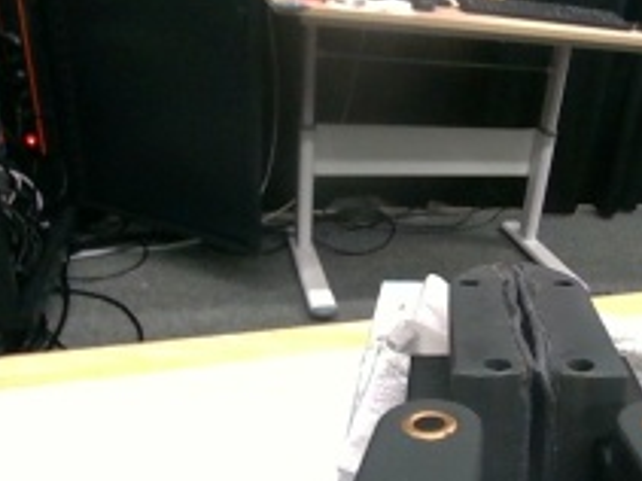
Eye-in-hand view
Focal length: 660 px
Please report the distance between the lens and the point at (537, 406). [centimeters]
7.9
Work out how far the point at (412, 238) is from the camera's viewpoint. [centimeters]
211.5
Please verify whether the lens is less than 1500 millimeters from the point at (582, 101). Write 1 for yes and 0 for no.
0
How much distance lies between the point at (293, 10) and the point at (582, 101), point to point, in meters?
1.273
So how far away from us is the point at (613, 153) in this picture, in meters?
2.298
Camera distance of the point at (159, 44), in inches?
63.1
